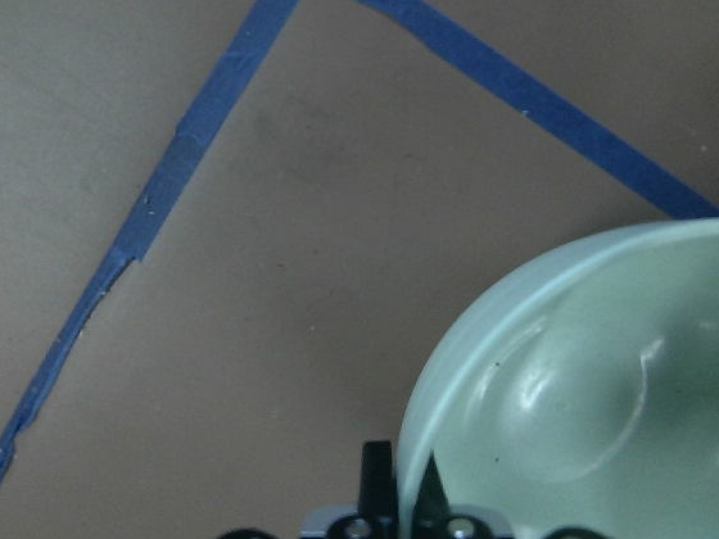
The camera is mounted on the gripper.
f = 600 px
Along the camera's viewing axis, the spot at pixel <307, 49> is 6.7 in out.
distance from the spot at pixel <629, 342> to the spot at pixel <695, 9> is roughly 3.8 in
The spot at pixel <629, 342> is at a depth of 6.4 in.
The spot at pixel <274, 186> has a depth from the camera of 7.0 in.
